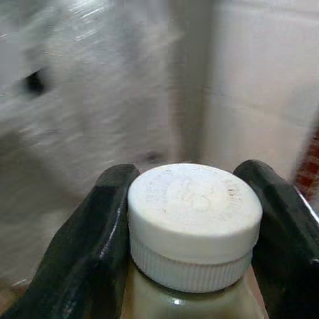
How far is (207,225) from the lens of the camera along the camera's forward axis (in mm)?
61

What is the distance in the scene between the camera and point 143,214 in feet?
0.21

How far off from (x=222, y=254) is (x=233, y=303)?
1.7 cm

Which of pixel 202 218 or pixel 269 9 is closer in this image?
pixel 202 218

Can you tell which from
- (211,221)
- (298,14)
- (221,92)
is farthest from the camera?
(221,92)

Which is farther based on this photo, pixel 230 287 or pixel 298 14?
pixel 298 14

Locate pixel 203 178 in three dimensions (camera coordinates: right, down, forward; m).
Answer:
(0.013, 0.006, 0.079)

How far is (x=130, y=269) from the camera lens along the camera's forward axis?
0.237 feet

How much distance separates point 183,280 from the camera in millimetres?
64

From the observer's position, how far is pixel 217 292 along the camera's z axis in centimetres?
6.7

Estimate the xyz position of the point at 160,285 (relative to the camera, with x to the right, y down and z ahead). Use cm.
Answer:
(0.0, 3.1, 6.7)

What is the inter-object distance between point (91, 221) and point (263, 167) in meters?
0.05

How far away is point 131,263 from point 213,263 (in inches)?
0.91

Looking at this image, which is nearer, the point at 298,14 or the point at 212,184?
the point at 212,184

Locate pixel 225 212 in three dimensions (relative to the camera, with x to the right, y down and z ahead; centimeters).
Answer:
(1.6, 1.3, 6.6)

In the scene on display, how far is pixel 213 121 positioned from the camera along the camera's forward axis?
0.81 m

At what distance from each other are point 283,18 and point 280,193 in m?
0.59

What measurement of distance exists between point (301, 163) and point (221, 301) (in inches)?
26.97

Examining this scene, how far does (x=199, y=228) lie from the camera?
2.38 inches

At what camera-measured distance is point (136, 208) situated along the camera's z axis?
6.7cm

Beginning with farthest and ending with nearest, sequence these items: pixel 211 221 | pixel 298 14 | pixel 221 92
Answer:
pixel 221 92
pixel 298 14
pixel 211 221

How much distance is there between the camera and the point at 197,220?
0.207 ft
